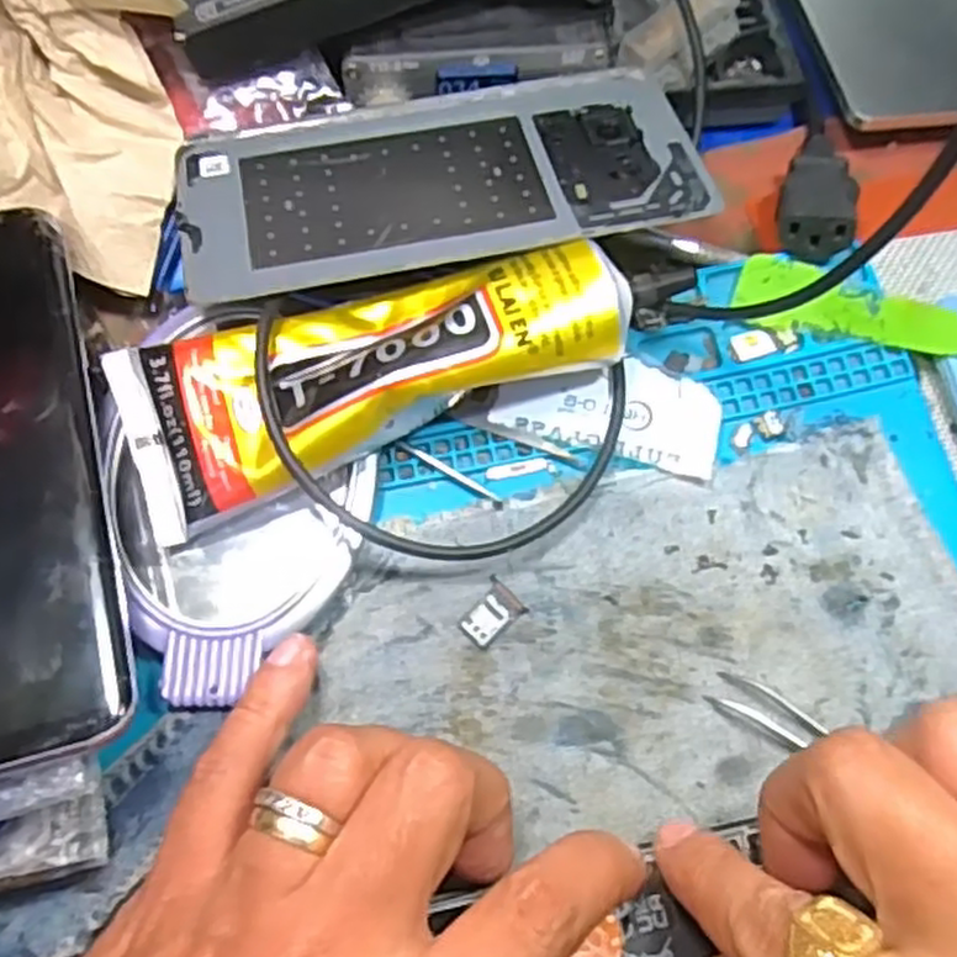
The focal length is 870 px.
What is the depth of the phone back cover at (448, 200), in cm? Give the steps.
Opposite edges: (179, 231), (692, 139)
Physical size ≈ 16.2 cm
Size in pixels = sqrt((692 - 179)^2 + (231 - 139)^2) = 521 px
Depth = focal length * physical size / size in pixels = 870 * 16.2 / 521 = 27.1 cm
